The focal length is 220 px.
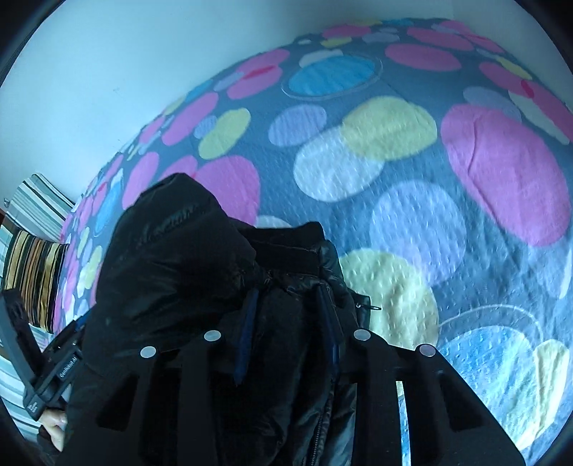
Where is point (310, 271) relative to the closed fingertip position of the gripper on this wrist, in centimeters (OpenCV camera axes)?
(1.1, -1.8, 0.2)

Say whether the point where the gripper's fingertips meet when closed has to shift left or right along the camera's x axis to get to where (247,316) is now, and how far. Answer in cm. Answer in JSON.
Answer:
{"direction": "left", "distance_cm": 2.0}

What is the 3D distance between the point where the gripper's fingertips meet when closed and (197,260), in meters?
0.061

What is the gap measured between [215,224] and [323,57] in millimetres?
376

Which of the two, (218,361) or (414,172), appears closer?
(218,361)

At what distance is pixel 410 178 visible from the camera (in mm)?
147

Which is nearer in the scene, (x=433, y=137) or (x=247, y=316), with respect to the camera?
(x=247, y=316)

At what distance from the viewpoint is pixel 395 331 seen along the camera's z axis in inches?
4.45

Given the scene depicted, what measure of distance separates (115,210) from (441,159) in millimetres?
566

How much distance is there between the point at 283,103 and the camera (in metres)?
0.261

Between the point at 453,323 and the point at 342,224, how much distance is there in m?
0.103

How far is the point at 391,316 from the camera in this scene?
11.8 cm

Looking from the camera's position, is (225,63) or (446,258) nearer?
(446,258)

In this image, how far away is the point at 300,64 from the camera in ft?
1.004

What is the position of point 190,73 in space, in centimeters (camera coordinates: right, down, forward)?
(-29.0, -48.5, 45.2)

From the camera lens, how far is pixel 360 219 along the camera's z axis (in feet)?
0.497

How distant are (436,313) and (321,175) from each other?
14.0 centimetres

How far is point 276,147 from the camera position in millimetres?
225

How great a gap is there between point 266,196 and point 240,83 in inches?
12.79

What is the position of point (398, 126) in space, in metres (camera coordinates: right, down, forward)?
(0.103, -0.108, 0.170)

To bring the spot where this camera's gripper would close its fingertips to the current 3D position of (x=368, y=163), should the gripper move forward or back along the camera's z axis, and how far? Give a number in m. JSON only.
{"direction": "forward", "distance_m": 0.038}

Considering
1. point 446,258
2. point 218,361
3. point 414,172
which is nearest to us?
point 218,361

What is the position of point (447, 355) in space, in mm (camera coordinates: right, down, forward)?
(93, 68, 92)

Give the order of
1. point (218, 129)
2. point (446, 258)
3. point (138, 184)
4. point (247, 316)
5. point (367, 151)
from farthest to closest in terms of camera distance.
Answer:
point (138, 184)
point (218, 129)
point (367, 151)
point (446, 258)
point (247, 316)

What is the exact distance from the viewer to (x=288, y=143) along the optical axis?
219 millimetres

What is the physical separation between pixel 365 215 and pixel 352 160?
0.056 metres

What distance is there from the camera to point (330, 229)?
0.158 meters
